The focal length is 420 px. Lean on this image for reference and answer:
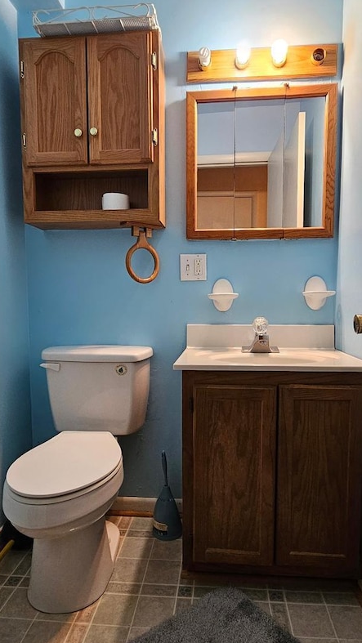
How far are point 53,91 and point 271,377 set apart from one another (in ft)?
4.36

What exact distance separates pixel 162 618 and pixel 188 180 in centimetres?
159

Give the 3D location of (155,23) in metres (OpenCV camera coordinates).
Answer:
(-0.09, -1.09, 1.58)

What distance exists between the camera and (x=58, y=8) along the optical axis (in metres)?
1.76

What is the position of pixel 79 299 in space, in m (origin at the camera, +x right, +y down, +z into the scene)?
(-0.46, -0.10, 1.91)

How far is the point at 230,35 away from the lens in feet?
5.75

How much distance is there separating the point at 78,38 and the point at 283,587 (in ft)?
6.87

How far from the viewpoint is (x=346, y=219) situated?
1632 millimetres

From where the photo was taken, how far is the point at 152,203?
5.37 ft

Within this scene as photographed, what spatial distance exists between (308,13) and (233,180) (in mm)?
713

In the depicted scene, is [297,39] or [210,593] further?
[297,39]

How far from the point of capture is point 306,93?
1.70 meters

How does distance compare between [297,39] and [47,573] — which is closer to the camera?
[47,573]

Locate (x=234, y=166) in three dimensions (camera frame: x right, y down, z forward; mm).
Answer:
(223, -647, 1769)

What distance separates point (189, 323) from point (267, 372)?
1.88 feet

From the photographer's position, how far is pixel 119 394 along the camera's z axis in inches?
66.6

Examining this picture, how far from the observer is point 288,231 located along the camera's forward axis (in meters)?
1.75

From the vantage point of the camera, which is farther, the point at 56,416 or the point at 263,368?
the point at 56,416

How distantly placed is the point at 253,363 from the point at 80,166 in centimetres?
100

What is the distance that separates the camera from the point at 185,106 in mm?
1797

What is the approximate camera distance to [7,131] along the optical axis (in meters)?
1.75
